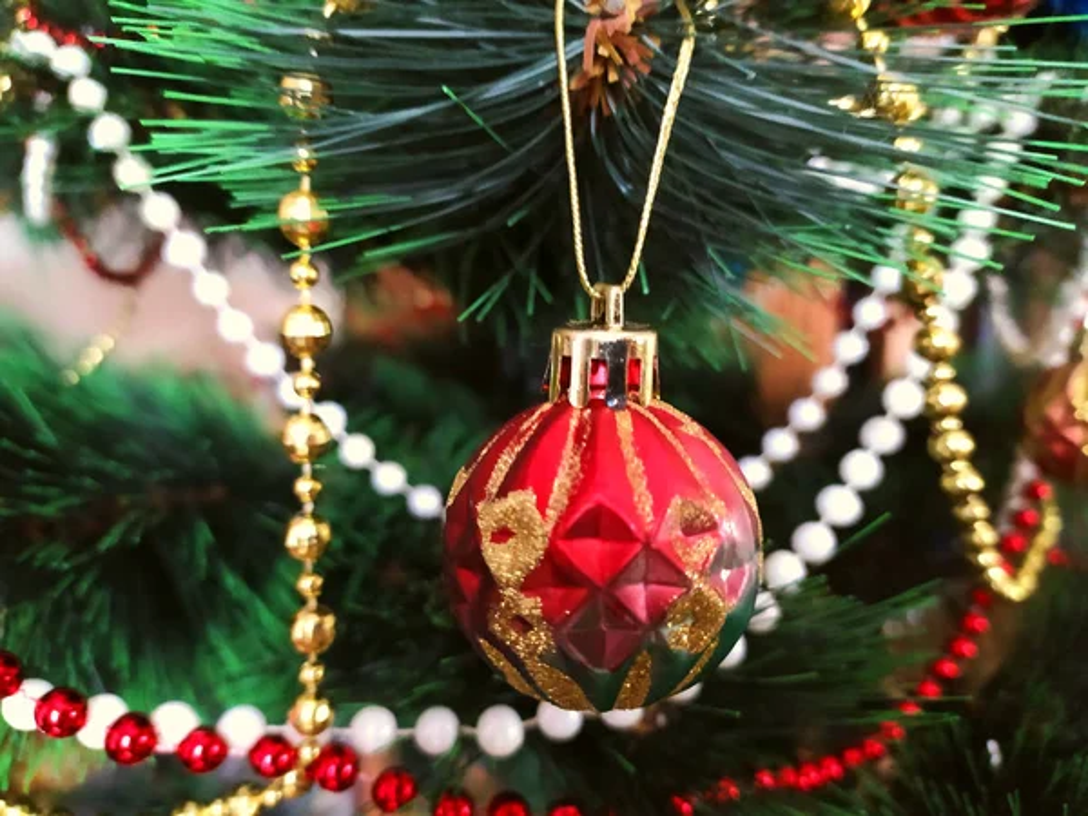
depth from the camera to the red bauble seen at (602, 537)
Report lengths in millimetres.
It's 149 mm away.
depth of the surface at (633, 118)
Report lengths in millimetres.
It's 176 mm away.
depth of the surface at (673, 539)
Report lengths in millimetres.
It's 150 mm away.
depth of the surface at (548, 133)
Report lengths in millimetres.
It's 175 mm away.
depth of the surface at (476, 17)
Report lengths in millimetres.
It's 160 mm away.
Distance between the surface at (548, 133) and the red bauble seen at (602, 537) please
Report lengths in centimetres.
About 6.1 cm apart.
